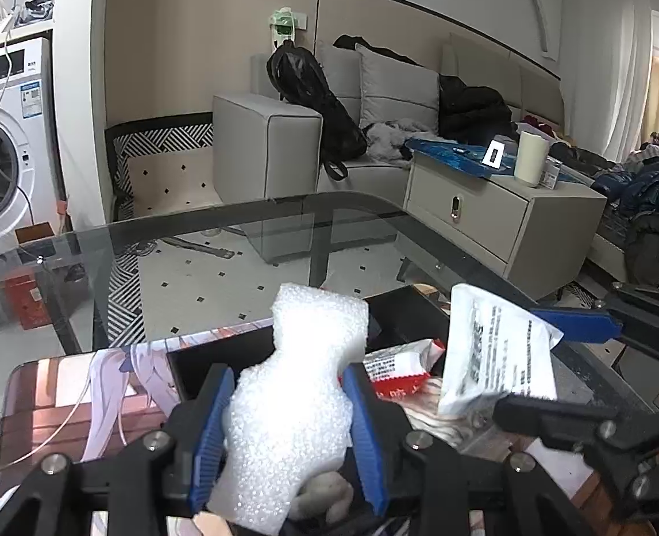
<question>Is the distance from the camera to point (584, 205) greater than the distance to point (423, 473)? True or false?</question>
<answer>true</answer>
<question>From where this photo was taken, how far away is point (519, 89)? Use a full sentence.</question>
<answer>The z-distance from the camera to point (519, 89) is 90.7 inches.</answer>
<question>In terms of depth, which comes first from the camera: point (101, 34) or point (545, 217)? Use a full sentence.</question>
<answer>Of the two, point (101, 34) and point (545, 217), the one nearest the camera is point (545, 217).</answer>
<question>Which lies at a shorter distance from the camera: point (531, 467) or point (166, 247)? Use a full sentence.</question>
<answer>Of the two, point (531, 467) and point (166, 247), the one nearest the camera is point (531, 467).</answer>
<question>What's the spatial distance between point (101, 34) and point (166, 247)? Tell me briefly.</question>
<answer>Straight-line distance, point (101, 34) to point (166, 247): 50.2 inches.</answer>
